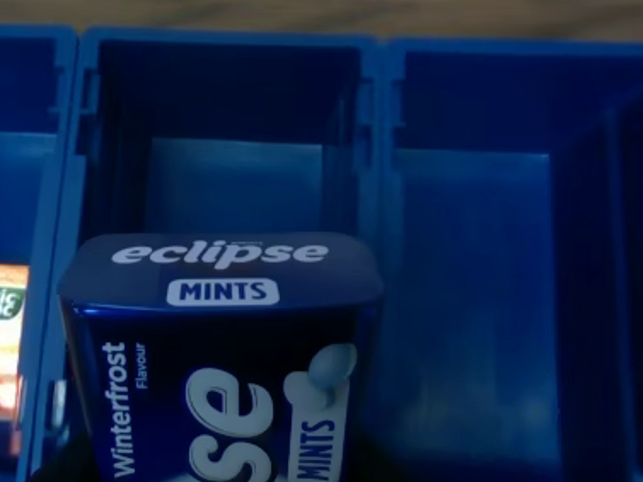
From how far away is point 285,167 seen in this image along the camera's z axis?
0.837ft

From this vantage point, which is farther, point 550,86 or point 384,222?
point 550,86

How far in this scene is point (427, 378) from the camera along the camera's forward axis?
245mm

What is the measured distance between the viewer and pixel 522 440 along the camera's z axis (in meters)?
0.242

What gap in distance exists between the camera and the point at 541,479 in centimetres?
23.8

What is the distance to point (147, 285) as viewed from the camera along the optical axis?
6.3 cm

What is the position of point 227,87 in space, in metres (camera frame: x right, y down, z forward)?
(-0.036, -0.058, 0.208)

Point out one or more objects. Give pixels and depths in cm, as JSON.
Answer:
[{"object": "blue mint tin", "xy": [220, 402], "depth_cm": 6.5}]

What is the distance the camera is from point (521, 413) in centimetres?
24.4

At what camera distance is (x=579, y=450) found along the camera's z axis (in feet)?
0.756

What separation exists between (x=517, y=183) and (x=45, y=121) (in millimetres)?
212

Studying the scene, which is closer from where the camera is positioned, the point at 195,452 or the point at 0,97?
the point at 195,452

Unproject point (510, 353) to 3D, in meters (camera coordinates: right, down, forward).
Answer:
(0.078, 0.048, 0.250)

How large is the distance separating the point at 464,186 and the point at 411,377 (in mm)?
88

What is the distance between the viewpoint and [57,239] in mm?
158

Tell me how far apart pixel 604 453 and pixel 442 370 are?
0.205ft

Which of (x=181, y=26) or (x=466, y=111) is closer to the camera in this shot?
(x=466, y=111)

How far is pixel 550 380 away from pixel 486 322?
34 millimetres
